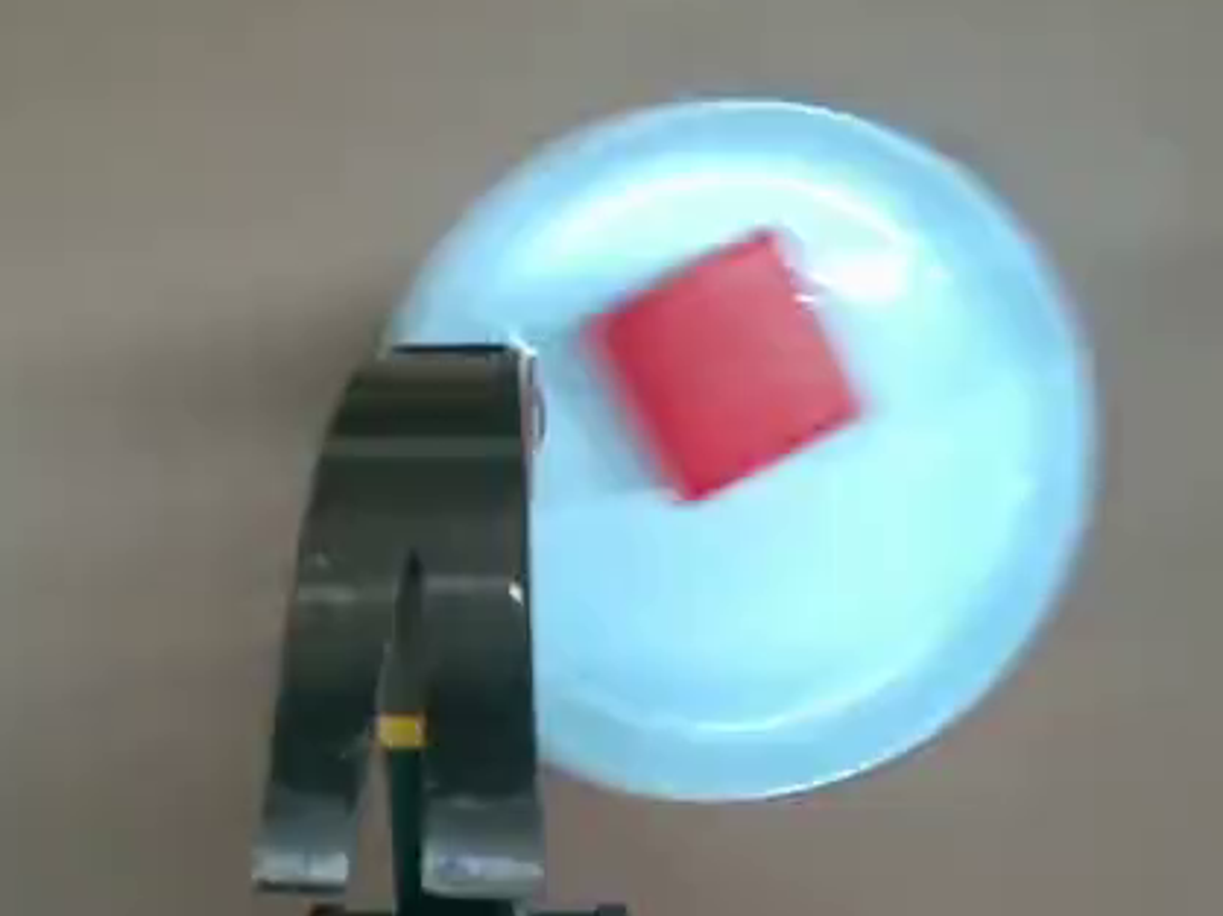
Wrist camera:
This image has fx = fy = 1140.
Tell me the width of the small red wooden cube in the real world. A rough figure will do. Answer: 5 cm
